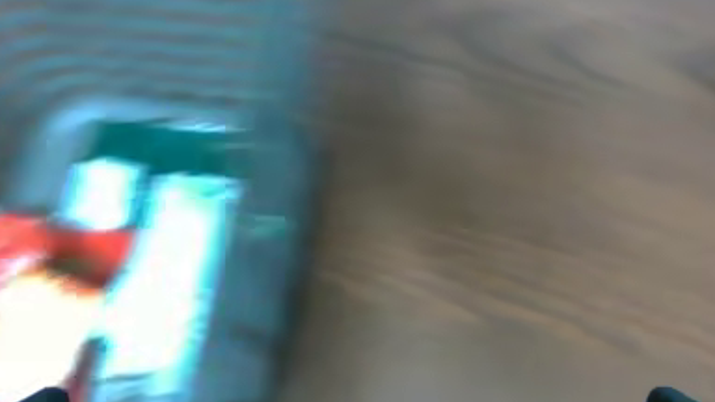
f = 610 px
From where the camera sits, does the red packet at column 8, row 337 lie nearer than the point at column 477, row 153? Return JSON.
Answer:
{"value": true}
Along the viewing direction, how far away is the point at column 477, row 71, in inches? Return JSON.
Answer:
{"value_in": 20.5}
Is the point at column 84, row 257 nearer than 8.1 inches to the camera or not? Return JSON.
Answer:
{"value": false}
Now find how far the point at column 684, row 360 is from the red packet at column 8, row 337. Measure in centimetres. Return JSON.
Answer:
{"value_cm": 47.8}
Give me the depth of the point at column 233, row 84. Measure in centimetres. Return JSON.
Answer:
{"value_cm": 44.6}
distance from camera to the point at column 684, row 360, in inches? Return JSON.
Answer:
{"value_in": 16.8}
